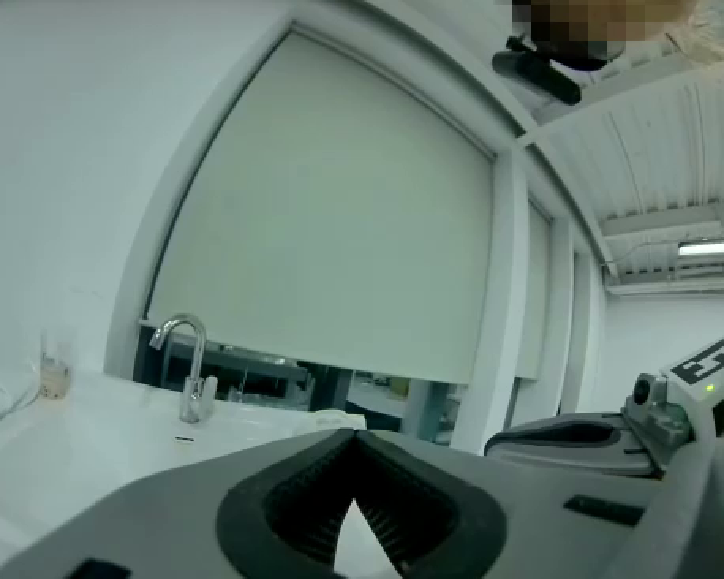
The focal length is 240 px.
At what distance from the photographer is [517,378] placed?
185.8cm

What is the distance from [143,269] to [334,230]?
2.231ft

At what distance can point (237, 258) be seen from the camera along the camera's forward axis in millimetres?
756

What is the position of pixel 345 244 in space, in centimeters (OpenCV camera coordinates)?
(-6.6, -18.3, 95.2)

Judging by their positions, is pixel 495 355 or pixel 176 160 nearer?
pixel 176 160

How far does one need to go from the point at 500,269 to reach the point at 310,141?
123.6 centimetres

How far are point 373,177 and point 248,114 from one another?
59.4 cm

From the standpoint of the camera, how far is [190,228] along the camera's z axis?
686 mm

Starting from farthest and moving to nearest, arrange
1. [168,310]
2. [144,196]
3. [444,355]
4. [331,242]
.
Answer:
[444,355] → [331,242] → [168,310] → [144,196]

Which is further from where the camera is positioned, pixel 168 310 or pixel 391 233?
pixel 391 233

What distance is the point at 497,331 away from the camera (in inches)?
48.93

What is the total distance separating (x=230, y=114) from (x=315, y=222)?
569mm

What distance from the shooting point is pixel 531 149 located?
1.577 metres

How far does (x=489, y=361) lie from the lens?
122.0 cm

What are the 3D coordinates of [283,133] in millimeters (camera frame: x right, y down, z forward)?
(-310, -642, 861)

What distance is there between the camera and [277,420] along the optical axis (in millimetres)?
581

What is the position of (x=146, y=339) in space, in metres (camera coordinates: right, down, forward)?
(-0.744, 0.158, 0.632)

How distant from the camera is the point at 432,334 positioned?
44.83 inches

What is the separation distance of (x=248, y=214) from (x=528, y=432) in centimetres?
90.9

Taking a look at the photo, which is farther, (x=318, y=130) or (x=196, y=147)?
(x=318, y=130)

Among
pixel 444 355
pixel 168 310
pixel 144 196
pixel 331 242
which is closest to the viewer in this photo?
pixel 144 196

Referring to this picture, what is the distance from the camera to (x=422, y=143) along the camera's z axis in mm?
1225

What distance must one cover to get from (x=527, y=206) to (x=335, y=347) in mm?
1603
